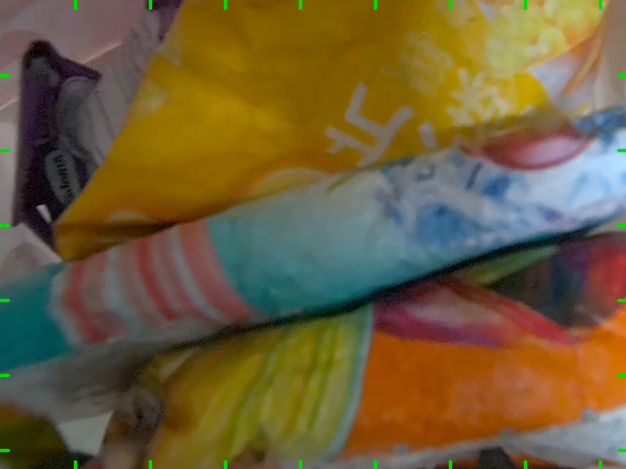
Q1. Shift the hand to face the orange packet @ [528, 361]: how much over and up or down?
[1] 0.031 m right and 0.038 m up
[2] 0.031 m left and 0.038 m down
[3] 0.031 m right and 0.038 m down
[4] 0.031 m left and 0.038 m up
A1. [1] 0.031 m right and 0.038 m up

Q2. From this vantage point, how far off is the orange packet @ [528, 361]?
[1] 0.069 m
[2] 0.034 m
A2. [1] 0.069 m

